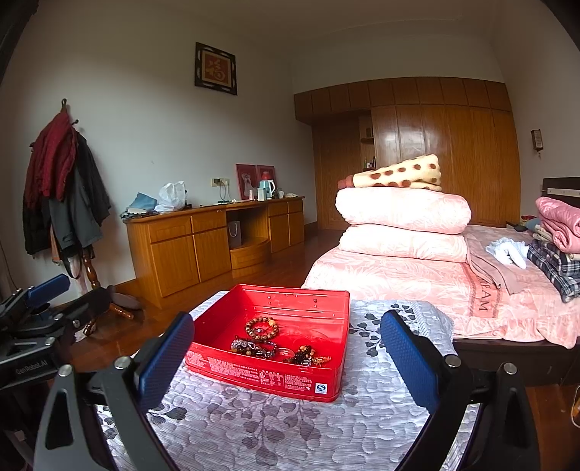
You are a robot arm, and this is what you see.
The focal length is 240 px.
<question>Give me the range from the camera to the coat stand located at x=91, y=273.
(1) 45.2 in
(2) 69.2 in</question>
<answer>(1) 45.2 in</answer>
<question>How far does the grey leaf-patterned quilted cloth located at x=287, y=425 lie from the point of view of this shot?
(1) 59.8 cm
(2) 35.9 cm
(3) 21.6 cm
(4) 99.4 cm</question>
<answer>(3) 21.6 cm</answer>
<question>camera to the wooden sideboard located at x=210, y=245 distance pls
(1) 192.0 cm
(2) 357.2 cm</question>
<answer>(1) 192.0 cm</answer>
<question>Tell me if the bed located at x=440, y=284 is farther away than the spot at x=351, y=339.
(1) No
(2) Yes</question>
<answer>(2) Yes</answer>
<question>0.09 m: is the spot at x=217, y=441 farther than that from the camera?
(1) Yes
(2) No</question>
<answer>(1) Yes</answer>
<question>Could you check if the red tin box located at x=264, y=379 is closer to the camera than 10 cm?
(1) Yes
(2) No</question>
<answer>(2) No</answer>
